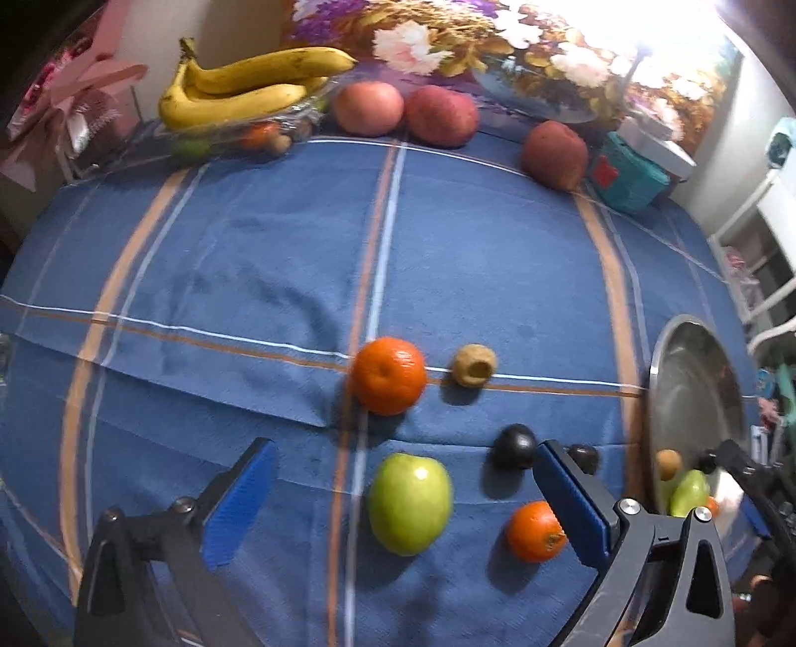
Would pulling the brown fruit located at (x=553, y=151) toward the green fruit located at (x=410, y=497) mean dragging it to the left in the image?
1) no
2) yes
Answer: 2
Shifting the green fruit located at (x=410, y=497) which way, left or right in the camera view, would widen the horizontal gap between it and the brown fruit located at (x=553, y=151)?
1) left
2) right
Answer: 1
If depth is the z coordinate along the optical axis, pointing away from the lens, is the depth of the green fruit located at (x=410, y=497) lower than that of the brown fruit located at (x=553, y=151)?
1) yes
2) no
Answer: 1
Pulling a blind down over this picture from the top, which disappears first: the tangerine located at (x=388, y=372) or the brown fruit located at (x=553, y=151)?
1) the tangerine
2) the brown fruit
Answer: 2
